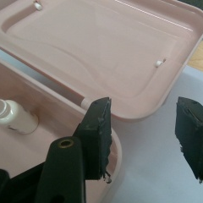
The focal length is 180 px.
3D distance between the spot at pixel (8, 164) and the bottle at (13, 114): 75 mm
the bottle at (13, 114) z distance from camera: 224 mm
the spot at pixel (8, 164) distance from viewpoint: 254 mm
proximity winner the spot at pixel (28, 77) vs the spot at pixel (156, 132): The spot at pixel (28, 77)
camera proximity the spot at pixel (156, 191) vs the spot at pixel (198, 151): The spot at pixel (198, 151)
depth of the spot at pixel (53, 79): 154 mm
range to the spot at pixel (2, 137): 272 mm
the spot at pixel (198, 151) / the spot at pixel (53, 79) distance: 120 mm
